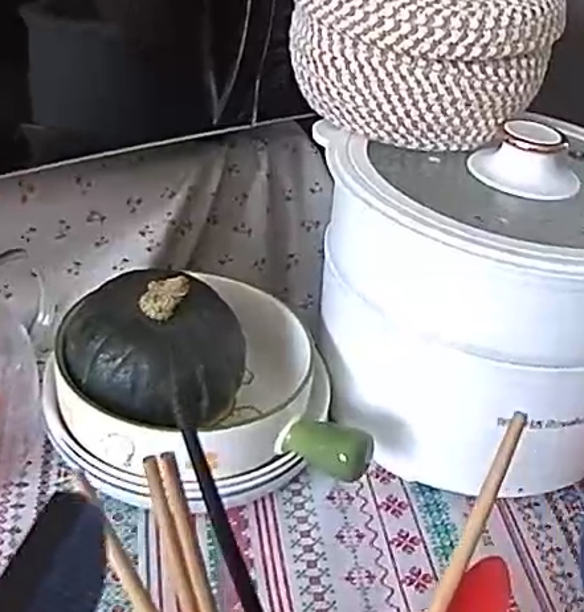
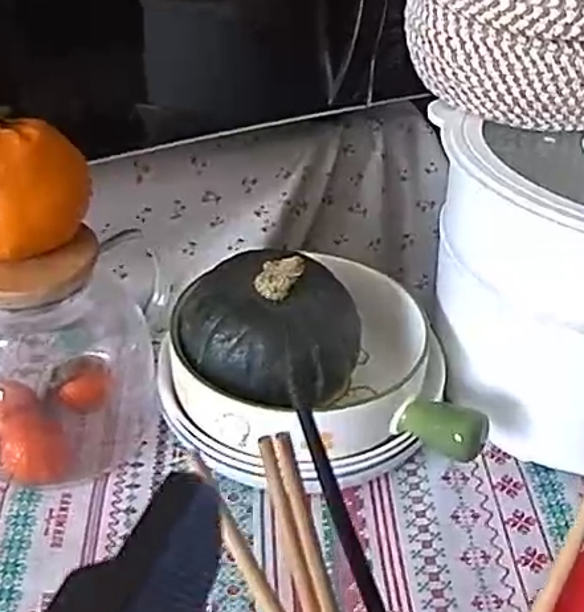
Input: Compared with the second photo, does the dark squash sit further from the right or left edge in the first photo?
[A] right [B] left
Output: A
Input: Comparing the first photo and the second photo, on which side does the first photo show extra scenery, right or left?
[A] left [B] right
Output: B
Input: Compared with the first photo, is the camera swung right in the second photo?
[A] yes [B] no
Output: B
